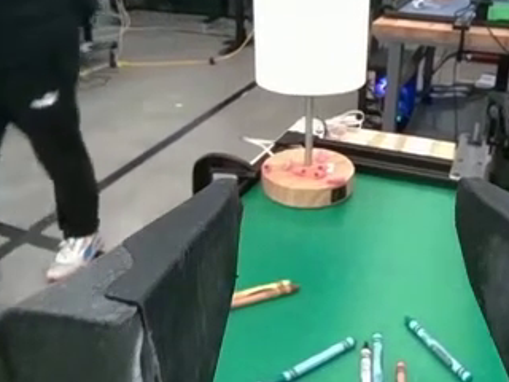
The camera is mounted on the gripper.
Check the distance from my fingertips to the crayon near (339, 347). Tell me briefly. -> The straight-line distance between the gripper tips and the crayon near (339, 347) is 419 mm.
